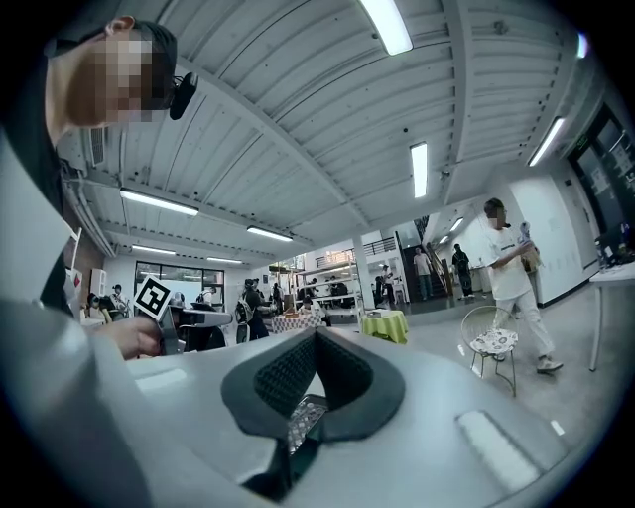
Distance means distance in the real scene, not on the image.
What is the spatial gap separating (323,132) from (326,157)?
1.258 ft

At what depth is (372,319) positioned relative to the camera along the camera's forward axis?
1.87 metres

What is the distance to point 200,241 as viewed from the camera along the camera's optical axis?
3.59 meters

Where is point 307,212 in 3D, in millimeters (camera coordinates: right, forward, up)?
(-233, 3199, 897)

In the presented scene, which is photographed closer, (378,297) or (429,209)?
(429,209)

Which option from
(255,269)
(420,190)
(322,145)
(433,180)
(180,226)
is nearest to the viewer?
(322,145)

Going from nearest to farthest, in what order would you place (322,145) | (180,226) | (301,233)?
(322,145)
(180,226)
(301,233)

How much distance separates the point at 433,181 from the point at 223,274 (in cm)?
681.1

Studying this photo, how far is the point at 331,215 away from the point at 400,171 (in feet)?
5.71

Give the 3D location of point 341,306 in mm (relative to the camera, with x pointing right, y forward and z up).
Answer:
(740, 4444, -1609)

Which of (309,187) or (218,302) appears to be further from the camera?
(218,302)

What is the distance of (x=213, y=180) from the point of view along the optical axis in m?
1.82

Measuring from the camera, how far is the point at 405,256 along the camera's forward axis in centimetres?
490.9

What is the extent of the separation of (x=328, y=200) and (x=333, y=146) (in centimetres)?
125.6

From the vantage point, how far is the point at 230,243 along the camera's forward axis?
4086 millimetres

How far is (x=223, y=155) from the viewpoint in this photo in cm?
148.5

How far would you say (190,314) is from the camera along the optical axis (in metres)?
0.21

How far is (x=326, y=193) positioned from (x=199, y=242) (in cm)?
367.9

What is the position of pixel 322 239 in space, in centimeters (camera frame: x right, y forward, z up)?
(16.0, 458.5, 43.9)

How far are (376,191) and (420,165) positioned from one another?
924mm

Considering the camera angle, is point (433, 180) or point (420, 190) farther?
point (433, 180)

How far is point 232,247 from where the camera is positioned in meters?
4.41

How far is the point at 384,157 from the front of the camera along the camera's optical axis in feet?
6.08
